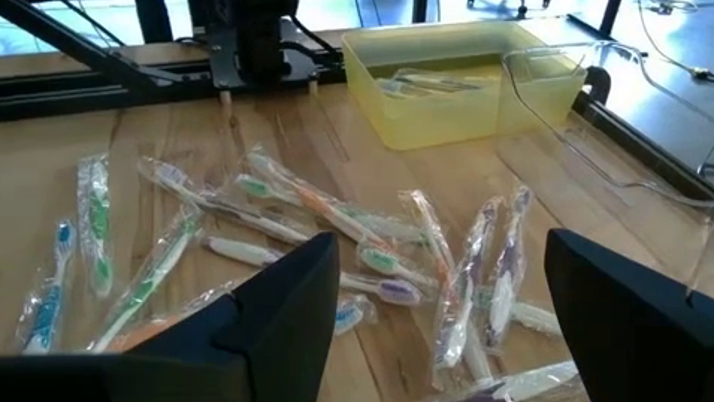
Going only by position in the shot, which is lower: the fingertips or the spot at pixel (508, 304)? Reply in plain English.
The spot at pixel (508, 304) is lower in the shot.

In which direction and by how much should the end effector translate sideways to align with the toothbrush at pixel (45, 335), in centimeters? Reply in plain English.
Lining my fingers up with the toothbrush at pixel (45, 335) takes a sideways move of 24.1 cm to the left.

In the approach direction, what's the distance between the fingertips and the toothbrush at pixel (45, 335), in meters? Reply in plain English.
Along where the gripper points, the separation between its tips and the toothbrush at pixel (45, 335) is 0.151 m.

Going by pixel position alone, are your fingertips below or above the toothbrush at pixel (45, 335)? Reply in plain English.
In the photo, the fingertips are above the toothbrush at pixel (45, 335).

